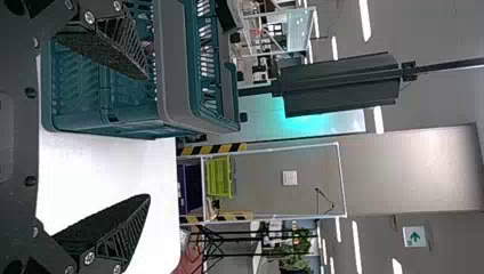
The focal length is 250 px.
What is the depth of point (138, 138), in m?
0.59
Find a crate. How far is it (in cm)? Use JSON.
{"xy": [219, 178], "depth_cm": 203.9}
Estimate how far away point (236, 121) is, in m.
0.63
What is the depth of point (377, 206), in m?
2.13
